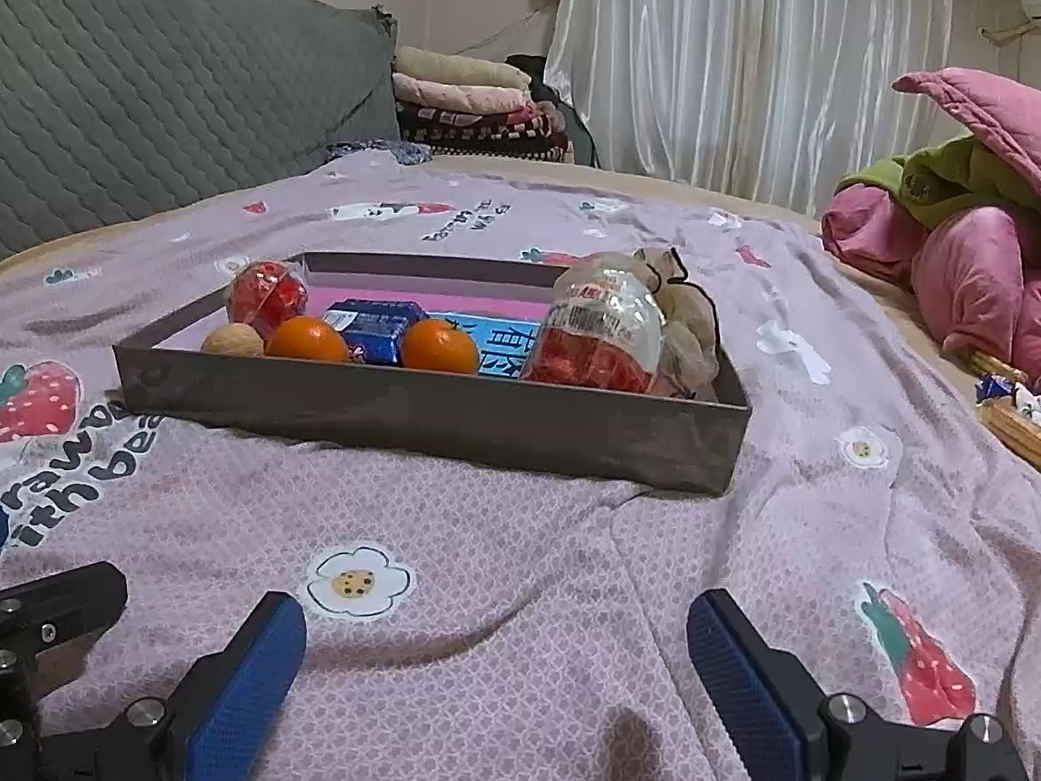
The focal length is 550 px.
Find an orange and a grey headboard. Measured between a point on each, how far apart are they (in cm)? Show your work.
Orange: pixel (433, 345), depth ≈ 23.9 cm
Grey headboard: pixel (240, 76), depth ≈ 90.7 cm
Gap in the image plane ≈ 95.4 cm
Depth gap = 90.7 − 23.9 = 66.8 cm
Straight-line distance = √(gap in the image plane² + depth gap²) = √(95.4² + 66.8²) = 116.5 cm
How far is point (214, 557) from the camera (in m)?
0.167
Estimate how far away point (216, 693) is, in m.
0.074
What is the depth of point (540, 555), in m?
0.178
